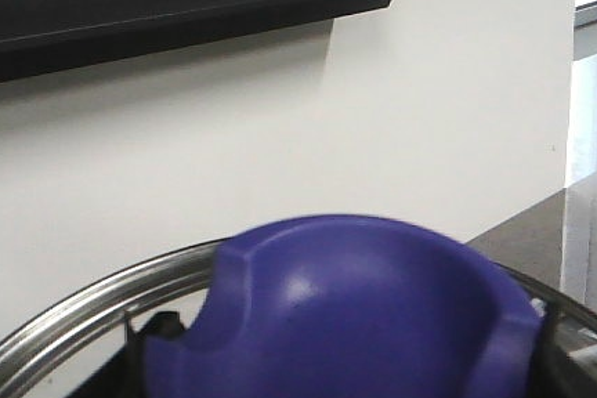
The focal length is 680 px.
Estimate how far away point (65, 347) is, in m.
0.17
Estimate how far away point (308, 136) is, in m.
0.60
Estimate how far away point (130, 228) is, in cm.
51.3
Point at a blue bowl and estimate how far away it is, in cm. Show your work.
Location: (340, 387)
Opposite edges: (145, 363), (526, 380)
Apparent size = √((526 - 145)² + (380 - 363)²) = 381 px
Actual size ≈ 5.5 cm
Depth = focal length × actual size / apparent size = 680 × 5.5 / 381 = 9.8 cm
